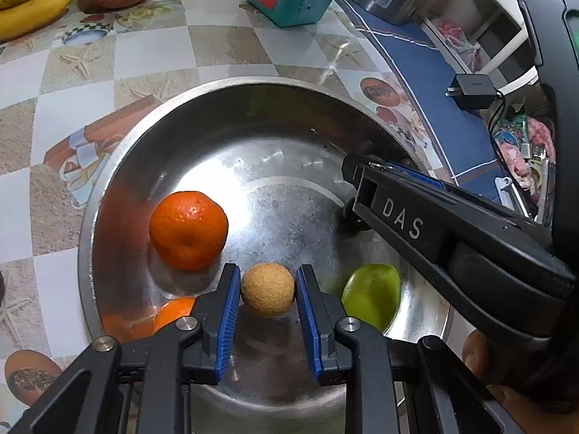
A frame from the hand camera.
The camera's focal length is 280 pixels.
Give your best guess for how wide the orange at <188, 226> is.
~1.5 inches
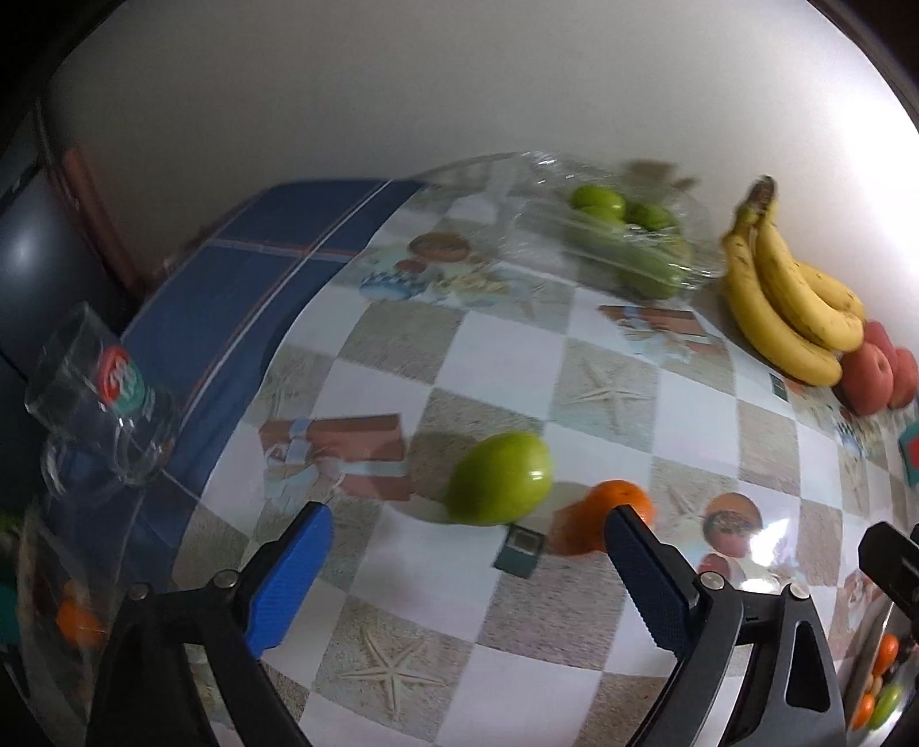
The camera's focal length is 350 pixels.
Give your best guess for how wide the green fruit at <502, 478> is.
~1.9 inches
